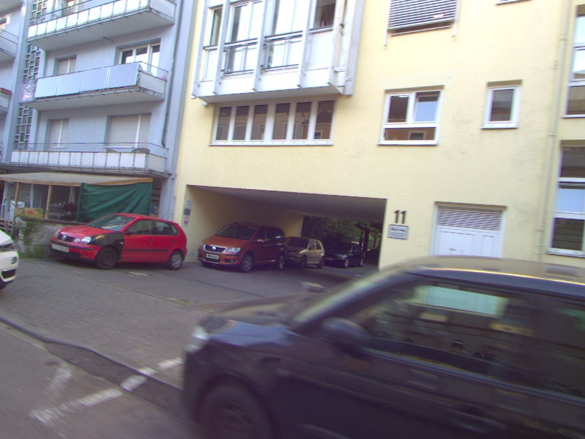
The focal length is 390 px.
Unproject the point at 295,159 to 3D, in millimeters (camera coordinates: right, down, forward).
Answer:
(53, -1675, 11466)

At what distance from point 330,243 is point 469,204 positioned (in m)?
16.7

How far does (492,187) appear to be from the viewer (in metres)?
9.11

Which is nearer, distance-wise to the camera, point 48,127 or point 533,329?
point 533,329

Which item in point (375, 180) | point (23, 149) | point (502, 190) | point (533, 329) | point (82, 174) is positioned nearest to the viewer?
point (533, 329)

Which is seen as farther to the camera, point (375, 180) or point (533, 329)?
point (375, 180)

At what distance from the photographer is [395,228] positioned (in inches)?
391

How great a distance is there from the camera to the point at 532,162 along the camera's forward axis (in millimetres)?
8816

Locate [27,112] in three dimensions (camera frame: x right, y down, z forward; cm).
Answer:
(-1333, -518, 1896)

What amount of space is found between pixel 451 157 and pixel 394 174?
1.35 metres

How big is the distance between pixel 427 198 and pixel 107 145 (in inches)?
505

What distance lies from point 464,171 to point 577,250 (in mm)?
3475

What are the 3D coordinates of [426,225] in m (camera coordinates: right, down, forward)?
(3.24, 0.13, 9.68)

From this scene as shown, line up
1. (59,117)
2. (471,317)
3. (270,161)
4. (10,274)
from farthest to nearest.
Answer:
(59,117) > (270,161) > (10,274) > (471,317)

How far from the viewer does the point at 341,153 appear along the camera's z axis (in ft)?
35.5

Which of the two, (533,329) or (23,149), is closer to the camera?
(533,329)

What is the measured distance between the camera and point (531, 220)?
28.6 ft

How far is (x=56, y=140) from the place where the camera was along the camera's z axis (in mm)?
17662

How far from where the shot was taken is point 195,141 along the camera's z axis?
43.9ft

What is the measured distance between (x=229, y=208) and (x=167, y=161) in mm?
3190

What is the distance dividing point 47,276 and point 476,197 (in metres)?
9.45

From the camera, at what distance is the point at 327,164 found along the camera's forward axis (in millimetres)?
11024

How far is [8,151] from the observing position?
19.2 meters
